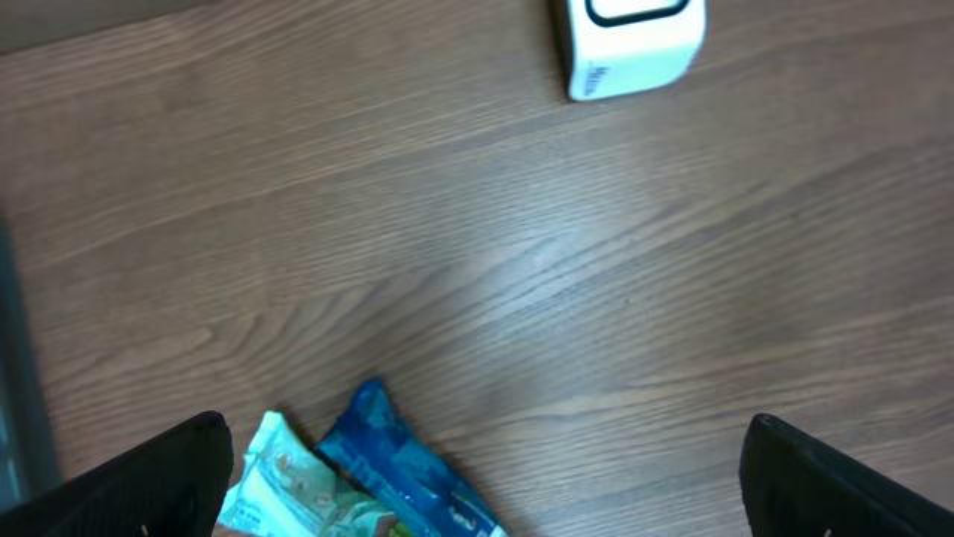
how far is the hand from the blue snack packet at 368,442 at the finger tips -> Estimated at 24.8 centimeters.
If the end effector should aim straight at the green packet at 289,500, what in-plane move is needed? -> Move the gripper 12.0 centimeters left and 19.4 centimeters down.
How far forward, along the gripper's axis, is the green packet at 289,500 from the tips of the jaws? -> Roughly 13.9 centimeters ahead of the tips.
